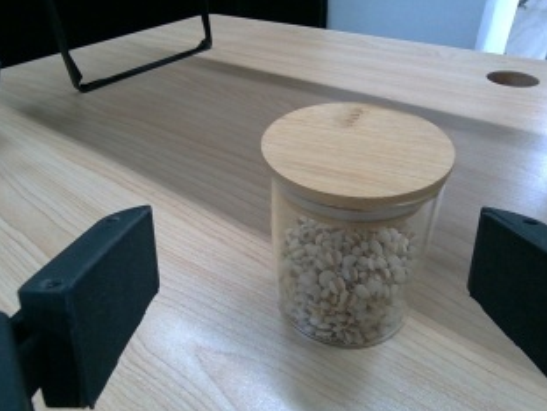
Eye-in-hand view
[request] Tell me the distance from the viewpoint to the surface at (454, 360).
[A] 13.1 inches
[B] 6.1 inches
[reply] B
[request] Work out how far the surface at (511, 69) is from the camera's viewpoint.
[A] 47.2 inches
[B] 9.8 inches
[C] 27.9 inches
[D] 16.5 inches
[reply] D
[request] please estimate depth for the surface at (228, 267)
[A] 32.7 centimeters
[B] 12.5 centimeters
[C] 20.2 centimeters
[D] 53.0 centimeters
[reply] C
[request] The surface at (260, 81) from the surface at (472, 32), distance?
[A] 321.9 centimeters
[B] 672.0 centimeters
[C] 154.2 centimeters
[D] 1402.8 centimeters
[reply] C
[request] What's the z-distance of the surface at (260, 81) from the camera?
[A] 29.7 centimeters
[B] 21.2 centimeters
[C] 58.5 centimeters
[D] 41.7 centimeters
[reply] D
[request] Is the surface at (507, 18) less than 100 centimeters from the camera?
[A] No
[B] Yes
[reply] A
